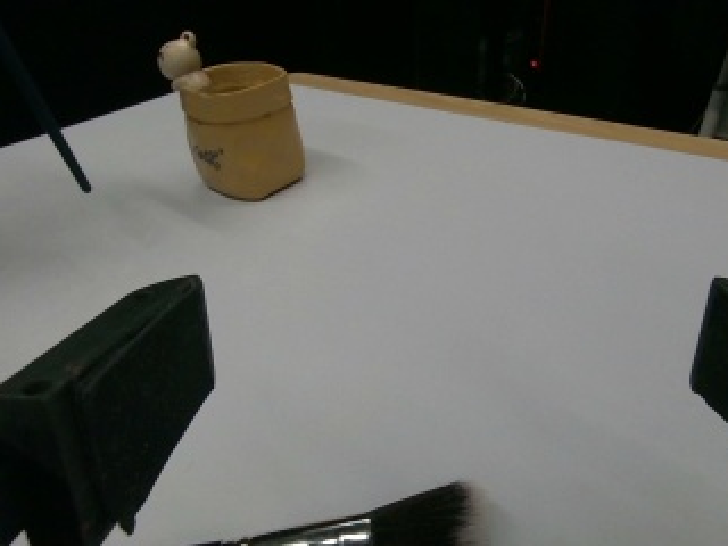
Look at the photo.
Prompt: What's the depth of the surface at (135, 460) in this frame?
Response: 7.2 centimetres

Prompt: I want to know how far the tan bear-faced pot seen at (242, 128) is from the camera.
Response: 32.9 centimetres

Prompt: Let me check the distance from the black-bristled brush seen at (403, 519) to the tan bear-faced pot seen at (242, 128).
Response: 26.4 centimetres

Prompt: Which has more distance from the camera: the surface at (280, 96) or the black-bristled brush seen at (403, 519)?
Response: the surface at (280, 96)

Prompt: Is the surface at (574, 462) nearer to the point the photo was taken from than the surface at (294, 294)?
Response: yep

Prompt: Depth order question: does the surface at (212, 92) come after the surface at (615, 483) going away from the camera?
Response: yep

Prompt: So how far is the surface at (280, 96) from the surface at (135, 460)?
Response: 29.9 centimetres

Prompt: What's the depth of the surface at (435, 444) in this frame?
Response: 18.0 centimetres

